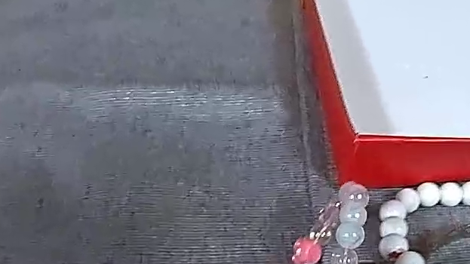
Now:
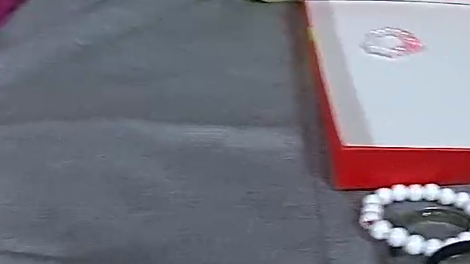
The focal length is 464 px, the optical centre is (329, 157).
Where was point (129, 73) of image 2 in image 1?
[53, 12]
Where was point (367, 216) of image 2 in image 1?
[392, 243]
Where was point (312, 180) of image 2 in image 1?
[300, 175]
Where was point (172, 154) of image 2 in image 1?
[99, 134]
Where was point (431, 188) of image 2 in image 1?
out of view
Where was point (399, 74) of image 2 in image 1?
[414, 12]
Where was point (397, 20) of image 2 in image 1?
out of view
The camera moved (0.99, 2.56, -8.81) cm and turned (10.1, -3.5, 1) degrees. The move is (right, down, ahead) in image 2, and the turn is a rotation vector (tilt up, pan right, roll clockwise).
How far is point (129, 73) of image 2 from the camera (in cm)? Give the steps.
Same point in image 1: (53, 12)
Lens distortion: too large to triangulate
Depth ≈ 32.9 cm
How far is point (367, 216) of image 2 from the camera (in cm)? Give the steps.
Same point in image 1: (392, 243)
Lens distortion: small
Corrected for the turn = (392, 243) rotated by (-10.1, 3.5, -1) degrees = (428, 331)
Disparity in y = 331 - 216 = 115 px
Pixels from centre = 331 - 157 = 174 px
Depth = (focal length · move down - pixels from centre · move ahead) / disparity = (464 · 2.56 - 174 · (-8.81)) / 115 = (1187.84 - (-1532.94)) / 115 = 2720.78 / 115 = 23.7 cm
